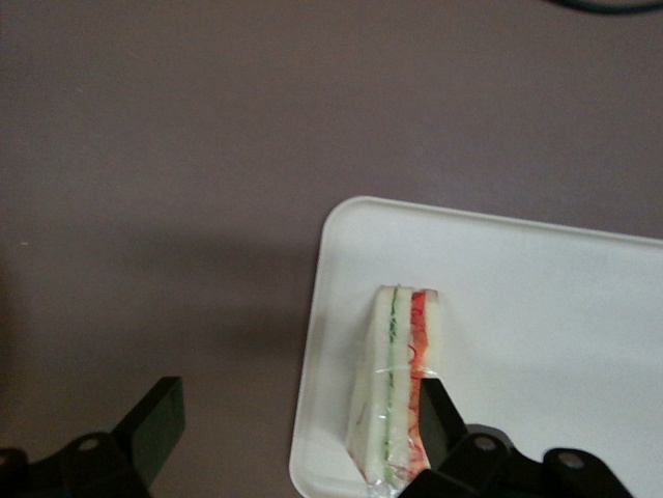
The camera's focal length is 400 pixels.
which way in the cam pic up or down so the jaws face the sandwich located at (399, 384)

Looks like down.

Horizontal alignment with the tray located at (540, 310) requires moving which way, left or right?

It's right for the tray located at (540, 310).

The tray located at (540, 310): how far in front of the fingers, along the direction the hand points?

166 mm more.

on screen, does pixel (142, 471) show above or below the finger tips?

Pixel (142, 471) appears below the finger tips in the image.

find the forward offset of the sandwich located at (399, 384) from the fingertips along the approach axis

The sandwich located at (399, 384): 110 mm.

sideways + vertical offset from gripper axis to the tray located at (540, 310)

It's 184 mm right and 22 mm down.

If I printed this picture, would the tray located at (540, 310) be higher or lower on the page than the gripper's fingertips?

The tray located at (540, 310) is higher in the picture.

